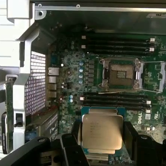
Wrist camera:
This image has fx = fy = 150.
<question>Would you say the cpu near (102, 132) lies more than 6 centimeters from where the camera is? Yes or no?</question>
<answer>yes</answer>
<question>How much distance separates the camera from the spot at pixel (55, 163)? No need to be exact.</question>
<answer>10 centimeters</answer>
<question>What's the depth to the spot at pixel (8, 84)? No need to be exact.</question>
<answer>31 centimeters</answer>
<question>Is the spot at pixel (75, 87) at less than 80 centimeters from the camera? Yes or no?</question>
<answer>yes</answer>
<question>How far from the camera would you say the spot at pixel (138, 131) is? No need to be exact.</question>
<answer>34 centimeters</answer>
